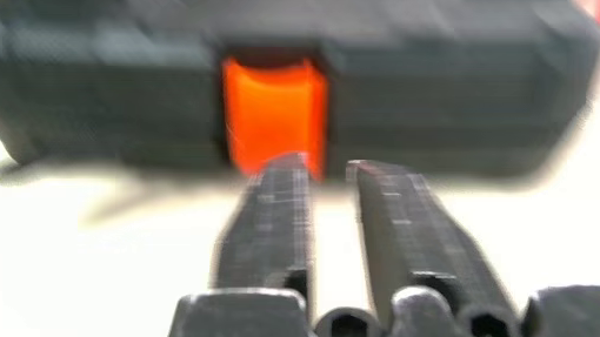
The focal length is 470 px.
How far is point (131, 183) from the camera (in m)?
0.192
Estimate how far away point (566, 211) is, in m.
0.186
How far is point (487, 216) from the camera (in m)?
0.181
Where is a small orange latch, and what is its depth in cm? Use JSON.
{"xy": [275, 107], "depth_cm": 15.8}
